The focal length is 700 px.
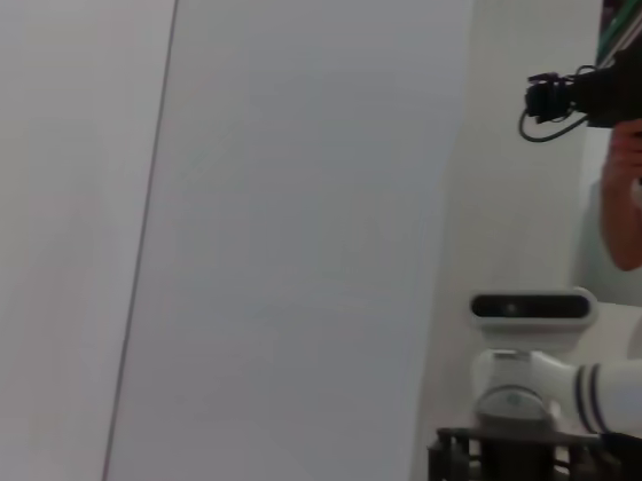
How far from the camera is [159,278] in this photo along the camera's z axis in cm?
94.6

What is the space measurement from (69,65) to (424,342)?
539 millimetres

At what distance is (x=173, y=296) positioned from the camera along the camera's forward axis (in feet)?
3.092

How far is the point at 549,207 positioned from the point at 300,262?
3.762 ft

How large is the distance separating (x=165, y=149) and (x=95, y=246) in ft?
0.627

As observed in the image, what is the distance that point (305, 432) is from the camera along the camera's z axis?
91.2cm

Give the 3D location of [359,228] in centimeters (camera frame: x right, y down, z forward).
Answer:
(5.1, -1.6, 93.3)

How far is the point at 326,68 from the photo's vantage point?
948 mm

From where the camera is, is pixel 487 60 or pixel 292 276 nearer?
pixel 292 276

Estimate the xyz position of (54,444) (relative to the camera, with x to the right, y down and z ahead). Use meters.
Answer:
(-0.297, 0.228, 0.778)

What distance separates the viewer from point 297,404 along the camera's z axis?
0.916 meters

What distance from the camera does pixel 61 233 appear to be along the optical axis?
750mm

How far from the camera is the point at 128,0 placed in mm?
830

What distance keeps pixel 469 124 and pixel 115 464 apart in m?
1.360

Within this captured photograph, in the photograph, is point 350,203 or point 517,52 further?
point 517,52

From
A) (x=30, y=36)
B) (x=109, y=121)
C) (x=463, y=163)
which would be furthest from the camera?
(x=463, y=163)

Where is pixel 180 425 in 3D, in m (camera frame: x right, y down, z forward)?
(-0.186, 0.245, 0.921)

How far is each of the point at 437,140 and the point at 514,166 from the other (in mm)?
1033

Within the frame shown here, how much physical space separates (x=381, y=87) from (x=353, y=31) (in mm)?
84

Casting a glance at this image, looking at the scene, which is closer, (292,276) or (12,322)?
(12,322)

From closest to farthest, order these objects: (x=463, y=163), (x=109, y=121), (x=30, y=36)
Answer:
(x=30, y=36), (x=109, y=121), (x=463, y=163)

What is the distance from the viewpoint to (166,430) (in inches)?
36.29

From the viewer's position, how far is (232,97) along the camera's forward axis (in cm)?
95.4
